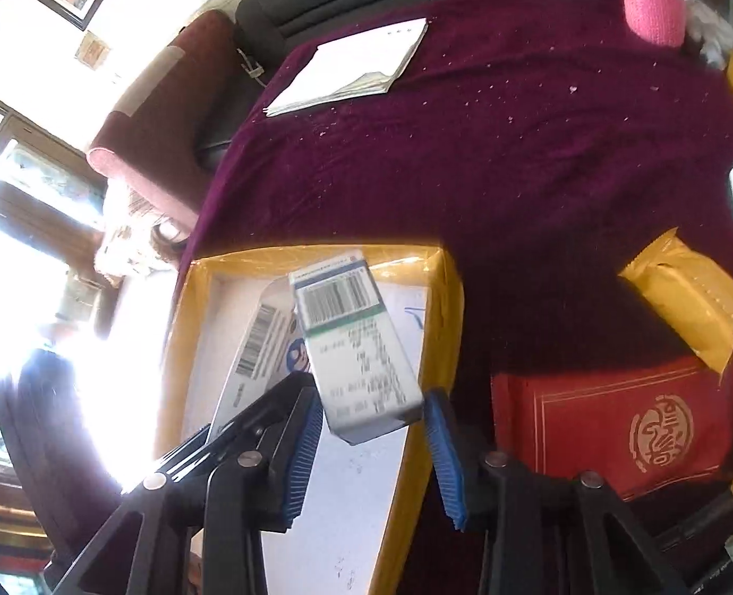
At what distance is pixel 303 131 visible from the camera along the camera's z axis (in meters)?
0.303

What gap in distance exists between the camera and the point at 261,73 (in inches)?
42.77

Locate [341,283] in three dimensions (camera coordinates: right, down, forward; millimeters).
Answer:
(-10, -6, 138)

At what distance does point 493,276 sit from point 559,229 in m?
0.049

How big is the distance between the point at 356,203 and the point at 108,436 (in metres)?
2.631

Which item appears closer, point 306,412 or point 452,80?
point 306,412

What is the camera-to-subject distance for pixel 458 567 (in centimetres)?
11.8

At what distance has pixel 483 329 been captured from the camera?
0.160 m

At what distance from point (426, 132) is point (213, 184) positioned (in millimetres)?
248

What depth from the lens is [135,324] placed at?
1865 mm

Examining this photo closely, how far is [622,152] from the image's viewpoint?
0.147 m

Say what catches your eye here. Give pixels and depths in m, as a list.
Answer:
- small box (356,350): 0.120 m

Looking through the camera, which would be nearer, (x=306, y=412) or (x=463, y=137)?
(x=306, y=412)

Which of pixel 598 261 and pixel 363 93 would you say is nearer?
pixel 598 261

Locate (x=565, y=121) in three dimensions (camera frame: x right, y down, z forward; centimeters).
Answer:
(13.8, -12.6, 17.3)

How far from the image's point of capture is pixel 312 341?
0.125 meters

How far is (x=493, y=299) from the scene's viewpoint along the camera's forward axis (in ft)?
0.531

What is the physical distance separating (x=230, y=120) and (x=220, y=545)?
132.2cm
